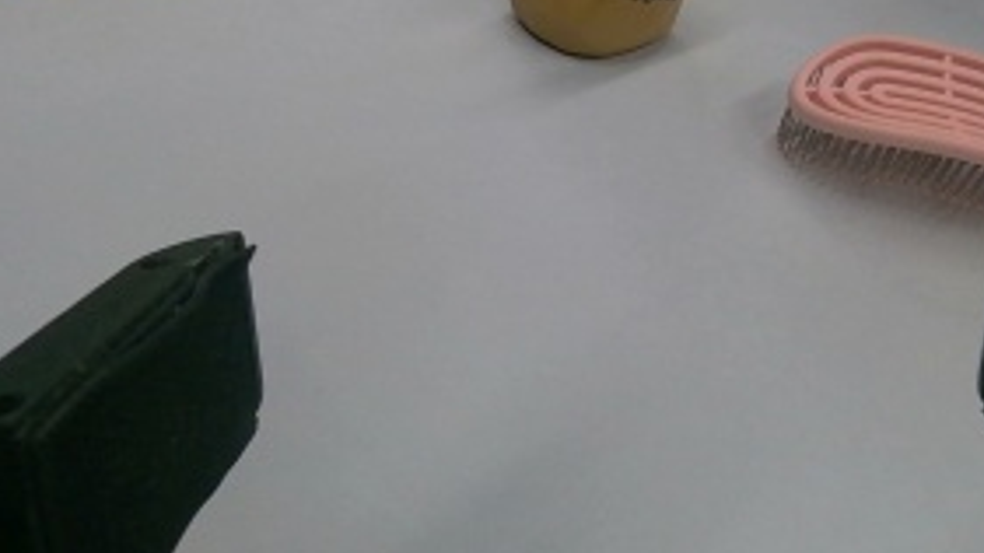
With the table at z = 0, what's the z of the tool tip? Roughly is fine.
~9 cm
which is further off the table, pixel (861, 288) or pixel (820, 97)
pixel (820, 97)
